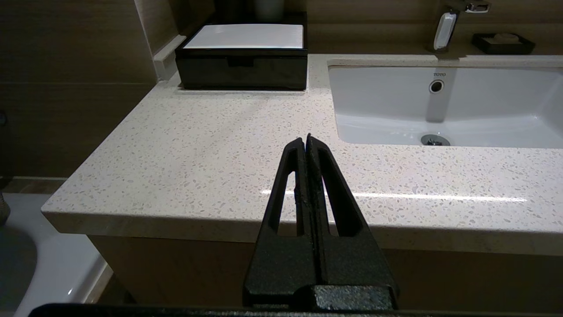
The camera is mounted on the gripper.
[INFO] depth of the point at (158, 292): 41.0 centimetres
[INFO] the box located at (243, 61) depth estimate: 45.4 centimetres
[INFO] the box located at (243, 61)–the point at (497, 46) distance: 53.7 centimetres
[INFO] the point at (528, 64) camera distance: 57.3 centimetres
